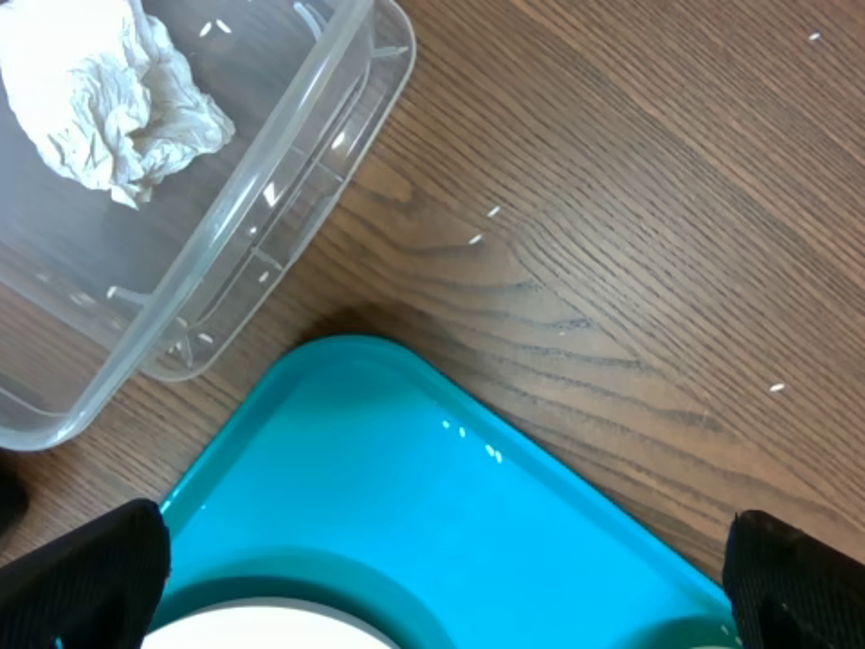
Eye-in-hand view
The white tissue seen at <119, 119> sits 7.8 inches from the gripper's fingertips.
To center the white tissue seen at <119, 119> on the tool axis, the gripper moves 4.7 inches to the left and 1.8 inches up.
